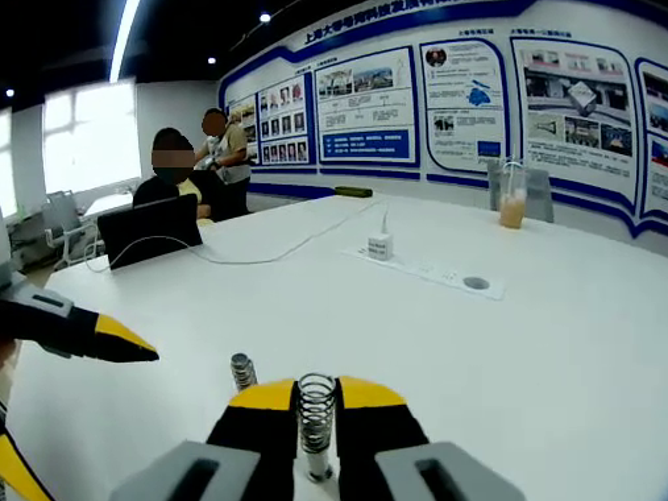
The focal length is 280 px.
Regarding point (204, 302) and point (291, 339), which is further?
point (204, 302)

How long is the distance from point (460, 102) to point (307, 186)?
1991 millimetres

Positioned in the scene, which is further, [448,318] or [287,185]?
[287,185]

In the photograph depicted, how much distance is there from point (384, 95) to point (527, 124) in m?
1.250

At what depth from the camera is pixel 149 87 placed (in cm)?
321.6

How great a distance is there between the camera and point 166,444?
5.39 inches

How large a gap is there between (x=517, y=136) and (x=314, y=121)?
2.062 meters

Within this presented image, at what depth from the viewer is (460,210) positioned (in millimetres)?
834

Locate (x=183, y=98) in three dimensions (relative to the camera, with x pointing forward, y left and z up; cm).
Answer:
(371.1, 253.5, 262.1)

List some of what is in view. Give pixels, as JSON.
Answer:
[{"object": "gripped spring", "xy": [316, 418]}]

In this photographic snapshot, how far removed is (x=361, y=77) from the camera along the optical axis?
7.256 feet

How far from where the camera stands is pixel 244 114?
12.038ft

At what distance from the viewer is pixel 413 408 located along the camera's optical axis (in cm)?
18.3

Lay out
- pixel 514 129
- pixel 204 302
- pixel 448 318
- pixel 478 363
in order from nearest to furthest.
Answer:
pixel 478 363
pixel 448 318
pixel 204 302
pixel 514 129

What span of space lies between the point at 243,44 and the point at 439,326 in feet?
15.062

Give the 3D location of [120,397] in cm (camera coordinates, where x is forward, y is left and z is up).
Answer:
(16.8, 19.0, -13.5)

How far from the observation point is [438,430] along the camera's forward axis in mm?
159

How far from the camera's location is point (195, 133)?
4052 mm
